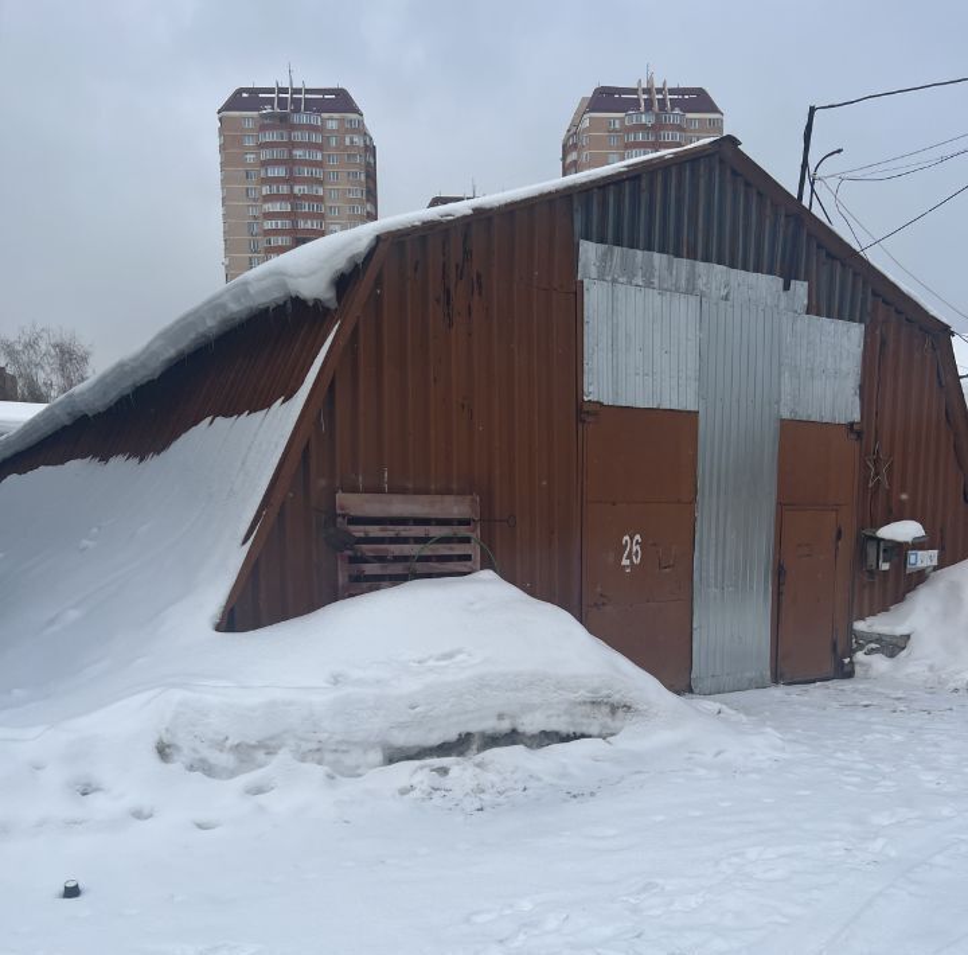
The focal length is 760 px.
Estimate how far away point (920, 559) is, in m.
9.02
